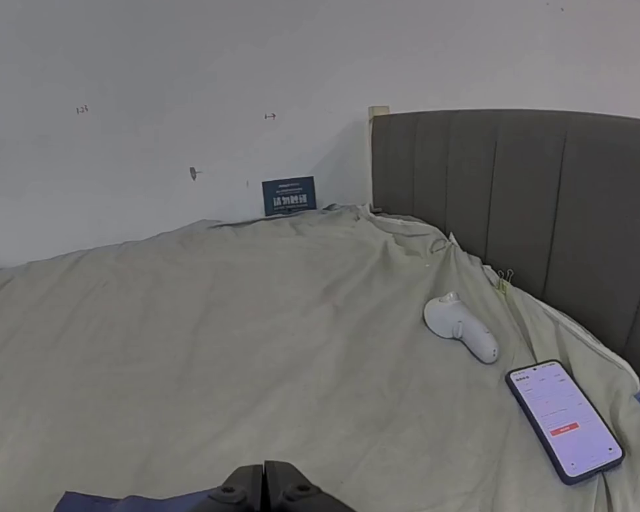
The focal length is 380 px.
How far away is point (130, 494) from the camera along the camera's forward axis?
0.861ft

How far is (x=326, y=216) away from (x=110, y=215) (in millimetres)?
715

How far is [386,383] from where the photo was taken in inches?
16.00

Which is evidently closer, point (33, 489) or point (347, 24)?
point (33, 489)

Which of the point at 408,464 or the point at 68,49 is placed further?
the point at 68,49

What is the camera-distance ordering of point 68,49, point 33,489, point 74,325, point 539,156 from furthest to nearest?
point 68,49, point 74,325, point 539,156, point 33,489

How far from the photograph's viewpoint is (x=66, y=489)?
254 millimetres

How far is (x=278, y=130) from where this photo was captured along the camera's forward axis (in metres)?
1.19

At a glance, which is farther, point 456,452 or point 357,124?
point 357,124

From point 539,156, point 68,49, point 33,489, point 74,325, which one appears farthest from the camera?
point 68,49

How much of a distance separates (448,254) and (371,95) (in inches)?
30.07

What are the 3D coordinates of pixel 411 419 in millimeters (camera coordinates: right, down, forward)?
(98, 164, 354)

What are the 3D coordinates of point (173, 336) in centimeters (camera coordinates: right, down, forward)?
(-21.4, 11.6, 51.2)

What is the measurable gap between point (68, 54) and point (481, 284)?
1325 millimetres

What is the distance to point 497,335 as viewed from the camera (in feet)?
1.53

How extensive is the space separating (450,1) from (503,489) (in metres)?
1.51

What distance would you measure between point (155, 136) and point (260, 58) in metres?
0.42

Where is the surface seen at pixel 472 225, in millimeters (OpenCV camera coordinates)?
(288, -63, 682)

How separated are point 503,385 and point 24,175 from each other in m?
1.43

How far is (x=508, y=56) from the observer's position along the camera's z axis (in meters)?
1.29

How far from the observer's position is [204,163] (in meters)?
1.17

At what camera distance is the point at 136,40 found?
98.7cm

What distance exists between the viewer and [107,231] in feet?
3.72
